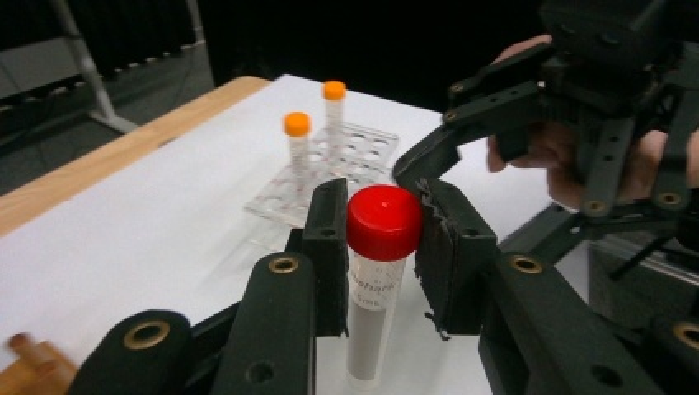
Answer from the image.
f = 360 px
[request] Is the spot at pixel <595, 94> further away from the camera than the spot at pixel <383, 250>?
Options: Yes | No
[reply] Yes
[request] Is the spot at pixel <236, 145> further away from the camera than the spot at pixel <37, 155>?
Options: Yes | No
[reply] No
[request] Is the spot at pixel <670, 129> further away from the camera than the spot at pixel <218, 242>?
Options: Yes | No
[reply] No
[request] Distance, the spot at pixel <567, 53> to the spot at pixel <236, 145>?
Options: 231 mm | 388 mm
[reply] 388 mm
